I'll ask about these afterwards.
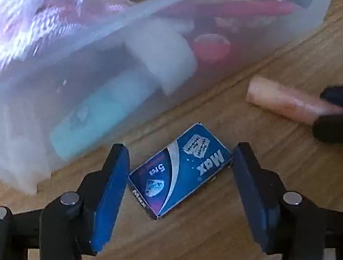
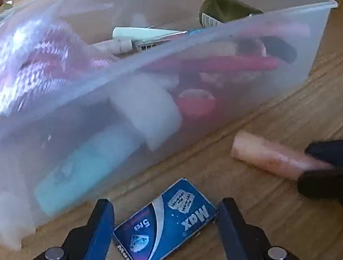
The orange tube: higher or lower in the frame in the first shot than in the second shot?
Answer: higher
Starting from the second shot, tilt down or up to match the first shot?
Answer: down
